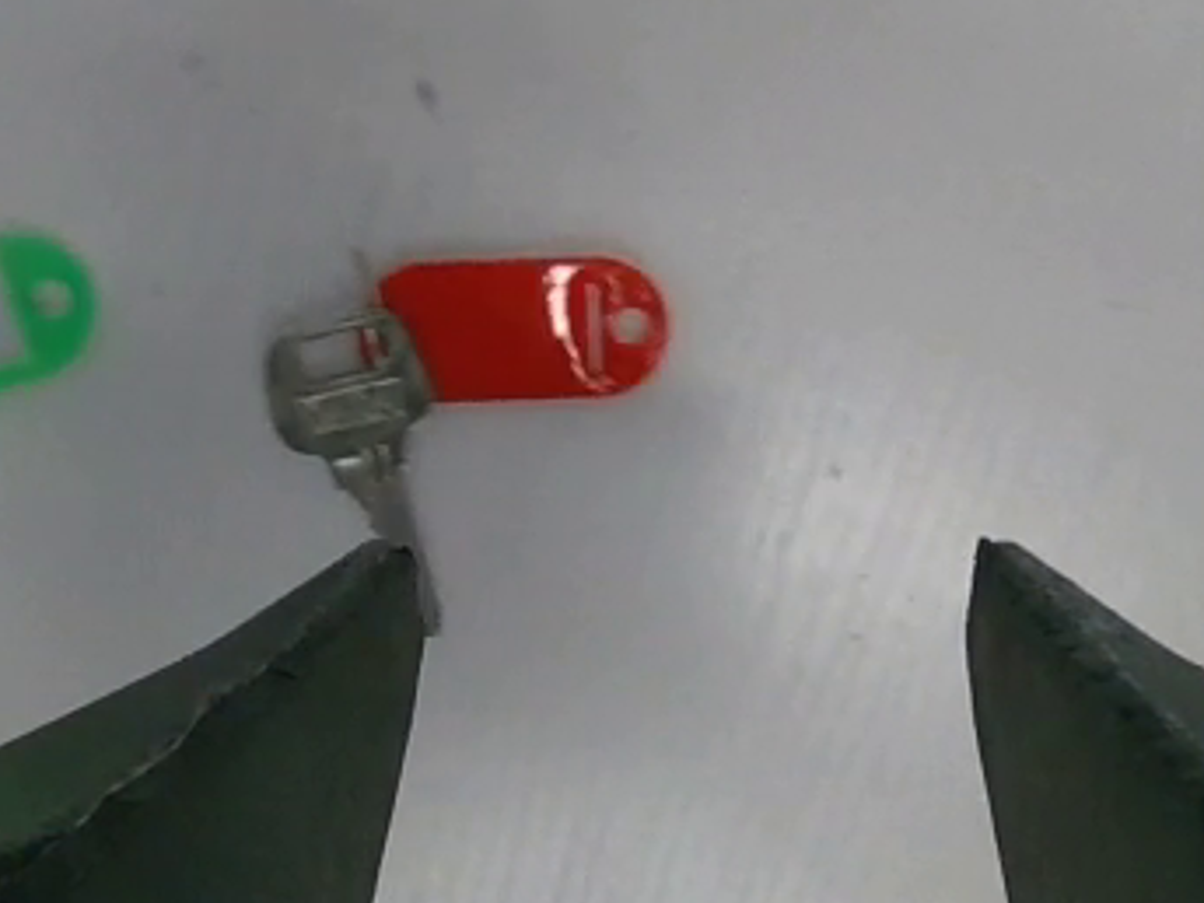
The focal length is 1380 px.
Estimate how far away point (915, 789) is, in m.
0.236
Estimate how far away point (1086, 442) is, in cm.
23.7
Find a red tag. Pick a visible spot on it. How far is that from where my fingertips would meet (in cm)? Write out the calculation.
Where the fingertips would meet: pixel (698, 565), depth ≈ 14.9 cm
Red tag: pixel (530, 330), depth ≈ 21.6 cm
Forward = object depth - fingertip depth = 21.6 - 14.9 = 6.7 cm
Right of the fingertips ≈ -2.6 cm
Down from the fingertips ≈ -2.9 cm
Straight-line distance = sqrt(forward^2 + right^2 + down^2) = sqrt(6.7^2 + (-2.6)^2 + (-2.9)^2) = 7.7 cm
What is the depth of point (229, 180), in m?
0.208
